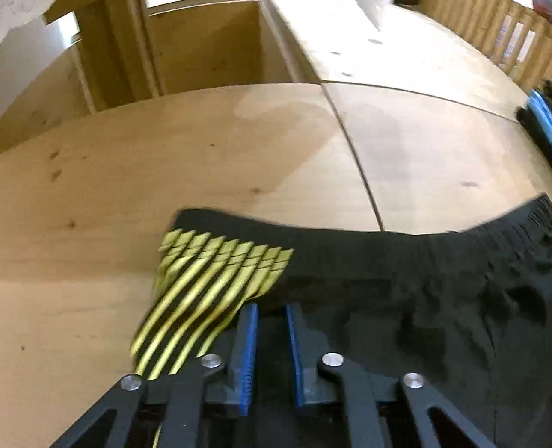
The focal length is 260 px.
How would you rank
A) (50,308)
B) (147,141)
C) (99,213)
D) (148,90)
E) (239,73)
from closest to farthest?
(50,308), (99,213), (147,141), (148,90), (239,73)

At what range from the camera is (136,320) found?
0.119 meters

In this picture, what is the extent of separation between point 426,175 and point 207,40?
73.8 centimetres

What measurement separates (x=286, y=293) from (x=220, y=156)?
0.108 m

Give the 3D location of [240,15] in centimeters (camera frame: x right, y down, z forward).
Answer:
(-9.6, -59.9, 57.0)

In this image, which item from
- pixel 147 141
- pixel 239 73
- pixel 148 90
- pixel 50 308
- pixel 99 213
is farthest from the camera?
pixel 239 73

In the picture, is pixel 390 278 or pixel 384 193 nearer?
pixel 390 278

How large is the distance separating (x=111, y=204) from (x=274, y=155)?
120 millimetres

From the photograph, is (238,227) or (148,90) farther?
(148,90)

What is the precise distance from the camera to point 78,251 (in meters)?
0.137

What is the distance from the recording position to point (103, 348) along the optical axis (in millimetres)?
109

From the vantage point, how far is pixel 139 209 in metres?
0.154

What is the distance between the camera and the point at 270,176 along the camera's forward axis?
0.170 metres

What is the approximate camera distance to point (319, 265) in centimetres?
12.8

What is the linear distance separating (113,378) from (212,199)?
122mm

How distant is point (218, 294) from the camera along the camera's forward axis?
0.117 metres

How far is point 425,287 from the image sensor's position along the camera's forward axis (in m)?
0.128

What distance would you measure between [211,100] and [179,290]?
6.88 inches

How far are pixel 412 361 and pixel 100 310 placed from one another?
0.173 metres

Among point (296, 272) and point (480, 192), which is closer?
point (296, 272)

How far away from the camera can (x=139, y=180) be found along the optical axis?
0.166 m

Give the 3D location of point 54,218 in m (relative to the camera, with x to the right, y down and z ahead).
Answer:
(-0.171, -0.008, 0.149)

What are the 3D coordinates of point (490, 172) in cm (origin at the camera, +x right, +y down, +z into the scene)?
(21.3, -5.4, 19.2)
